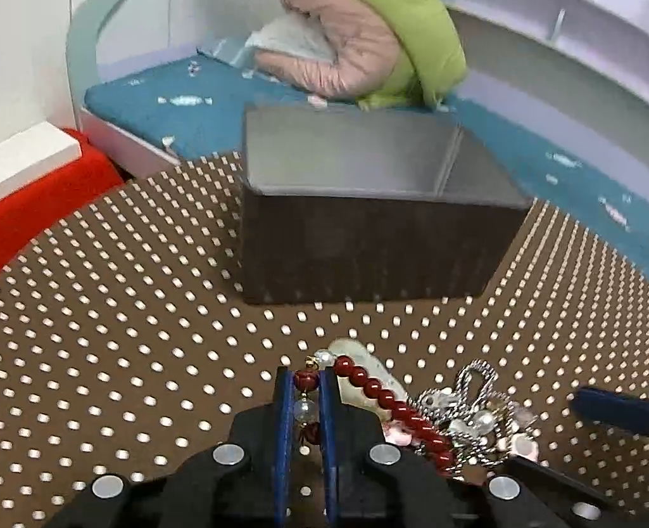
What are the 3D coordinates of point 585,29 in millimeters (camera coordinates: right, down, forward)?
(975, -874, 994)

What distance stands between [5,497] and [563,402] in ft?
0.90

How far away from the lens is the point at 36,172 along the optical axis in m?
0.81

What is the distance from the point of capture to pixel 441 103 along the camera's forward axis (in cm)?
136.1

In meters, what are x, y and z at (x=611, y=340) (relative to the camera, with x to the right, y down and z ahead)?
(0.203, 0.050, 0.214)

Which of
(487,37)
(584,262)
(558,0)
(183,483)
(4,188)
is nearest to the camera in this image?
(183,483)

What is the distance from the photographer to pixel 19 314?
0.16 m

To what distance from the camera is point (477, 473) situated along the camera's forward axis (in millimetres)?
142

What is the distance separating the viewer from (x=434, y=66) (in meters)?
1.13

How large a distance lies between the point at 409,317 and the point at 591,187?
1.31 meters

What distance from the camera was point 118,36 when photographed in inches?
41.17

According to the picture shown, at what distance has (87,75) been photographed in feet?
3.36

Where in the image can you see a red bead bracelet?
(394,400)

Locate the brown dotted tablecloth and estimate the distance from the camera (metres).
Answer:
[102, 355], 0.156 metres

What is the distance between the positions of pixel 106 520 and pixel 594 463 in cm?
21.5

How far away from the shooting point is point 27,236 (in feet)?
2.73

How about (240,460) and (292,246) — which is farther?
(292,246)

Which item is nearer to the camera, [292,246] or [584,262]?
[292,246]

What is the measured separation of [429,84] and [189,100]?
0.77 meters

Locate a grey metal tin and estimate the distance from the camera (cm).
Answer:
(368, 241), 17.6 cm

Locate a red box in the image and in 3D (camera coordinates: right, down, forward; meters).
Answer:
(33, 216), at (-0.777, -0.138, 0.824)
